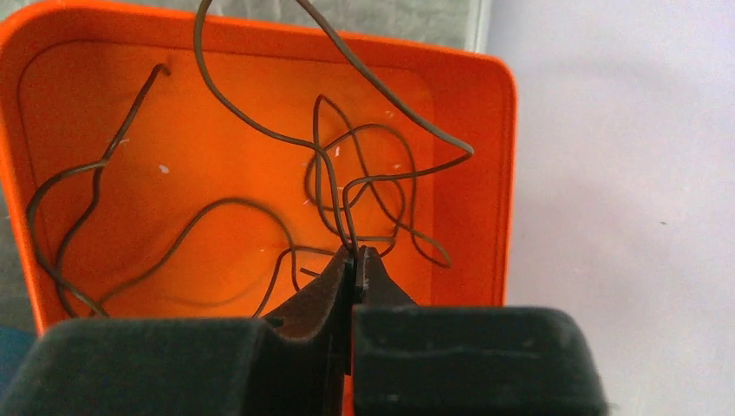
the spot at pixel column 677, row 376 observed depth	199 millimeters.
the spot at pixel column 160, row 162 distance from viewpoint	144 millimeters.
camera-to-spot at pixel column 647, row 399 distance	210 millimeters.
greater camera distance (the spot at pixel column 476, row 386, the spot at pixel column 573, row 37)	The spot at pixel column 573, row 37.
depth of the spot at pixel column 134, row 144	138 millimeters.
the spot at pixel column 655, row 271 camera range	206 millimeters.
range the spot at pixel column 573, row 37 to the spot at pixel column 655, row 271	152 millimeters.
